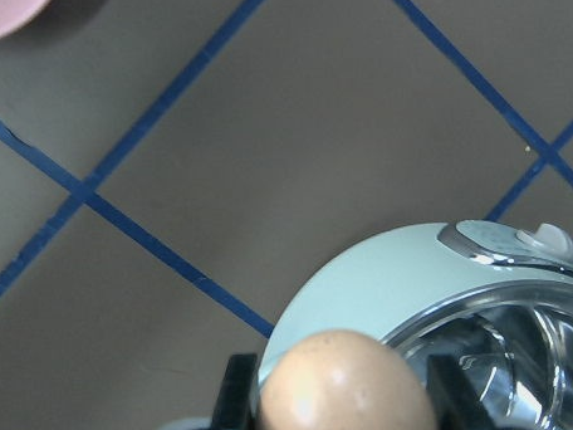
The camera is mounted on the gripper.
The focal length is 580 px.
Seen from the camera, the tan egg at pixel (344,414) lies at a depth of 0.132 m.
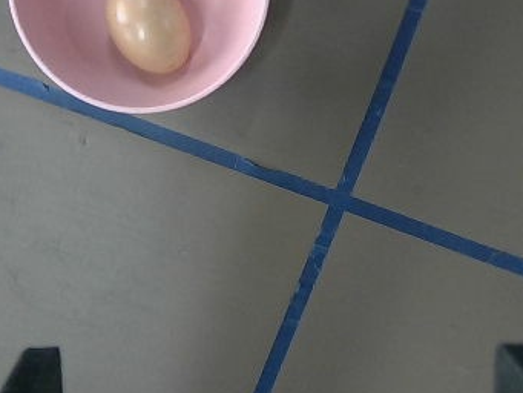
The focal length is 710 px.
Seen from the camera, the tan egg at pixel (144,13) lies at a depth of 0.380 m.
